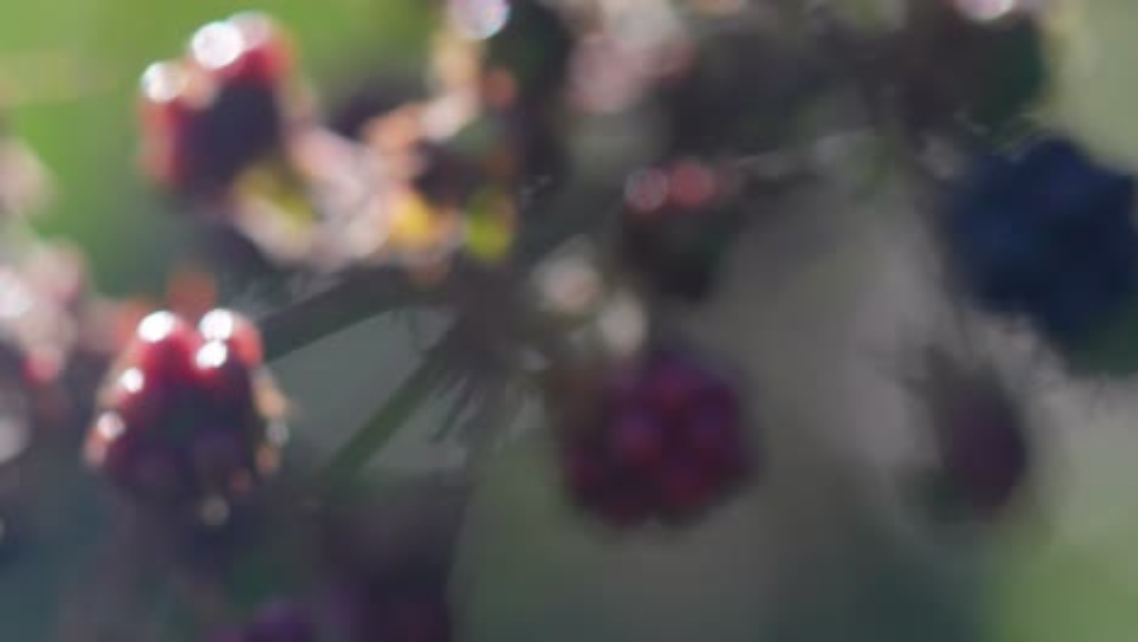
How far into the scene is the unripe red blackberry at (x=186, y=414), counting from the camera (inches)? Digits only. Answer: 11
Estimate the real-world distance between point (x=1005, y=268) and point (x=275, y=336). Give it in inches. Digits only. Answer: 2
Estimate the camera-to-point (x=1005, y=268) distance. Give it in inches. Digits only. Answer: 11
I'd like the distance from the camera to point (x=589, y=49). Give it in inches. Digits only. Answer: 12
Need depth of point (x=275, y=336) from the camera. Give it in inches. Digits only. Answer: 11
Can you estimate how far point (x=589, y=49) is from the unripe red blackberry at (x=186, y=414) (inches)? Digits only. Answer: 2
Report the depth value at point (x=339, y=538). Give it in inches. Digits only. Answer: 11
